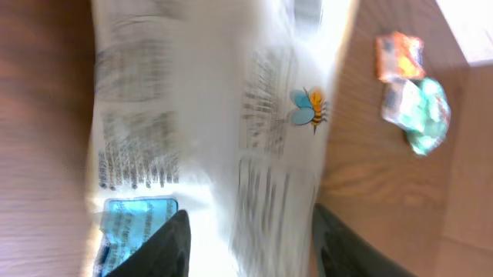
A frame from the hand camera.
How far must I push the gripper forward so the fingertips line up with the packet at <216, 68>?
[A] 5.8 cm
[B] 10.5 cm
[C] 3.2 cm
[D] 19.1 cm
[B]
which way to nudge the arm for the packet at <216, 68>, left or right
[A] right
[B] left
[B]
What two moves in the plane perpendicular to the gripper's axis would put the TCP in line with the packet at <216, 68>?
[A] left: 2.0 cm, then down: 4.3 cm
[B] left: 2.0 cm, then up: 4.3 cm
[B]
